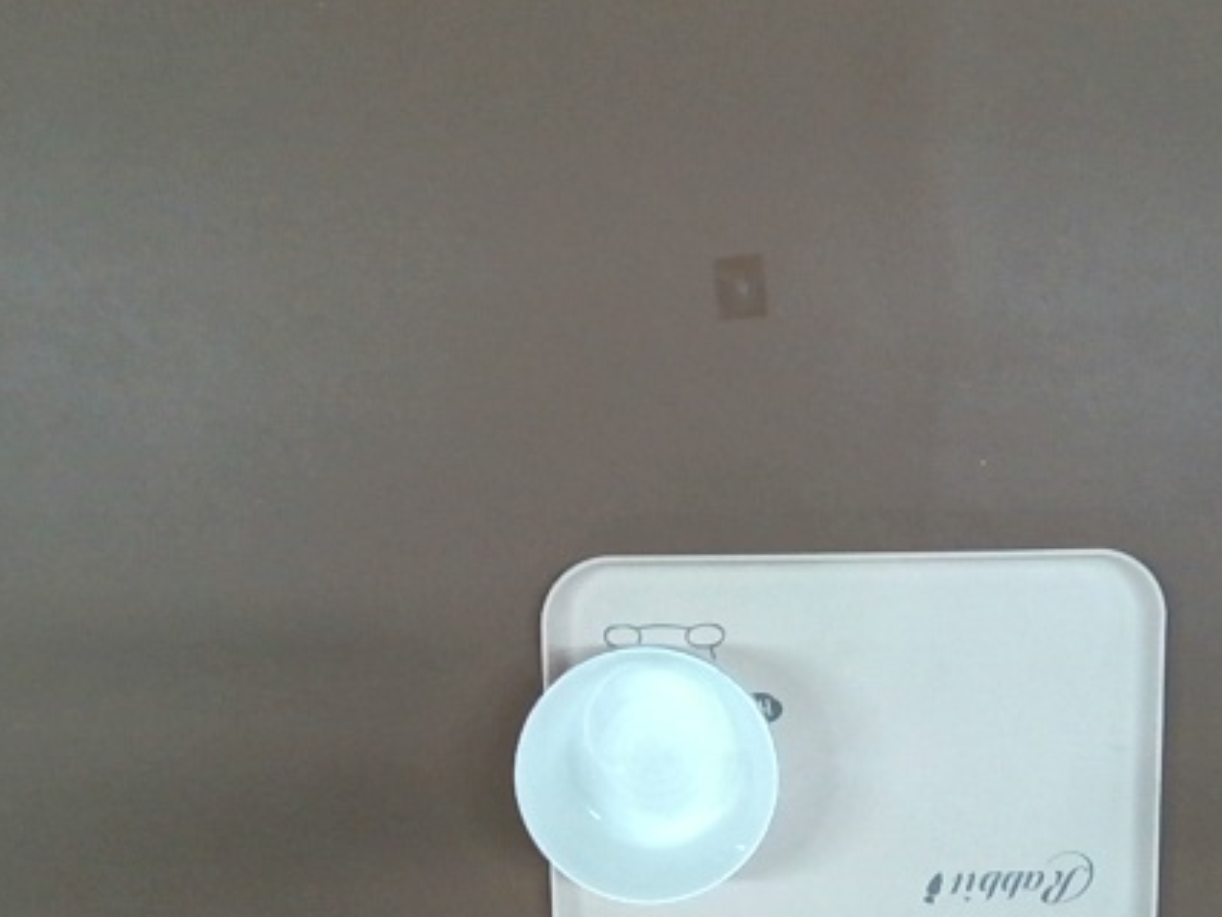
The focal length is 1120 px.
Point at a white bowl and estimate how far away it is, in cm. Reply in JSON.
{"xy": [648, 766], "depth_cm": 54.4}
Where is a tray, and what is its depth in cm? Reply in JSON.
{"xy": [961, 702], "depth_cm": 55.6}
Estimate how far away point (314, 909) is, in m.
0.571
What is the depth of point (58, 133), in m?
0.528
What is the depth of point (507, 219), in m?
0.533
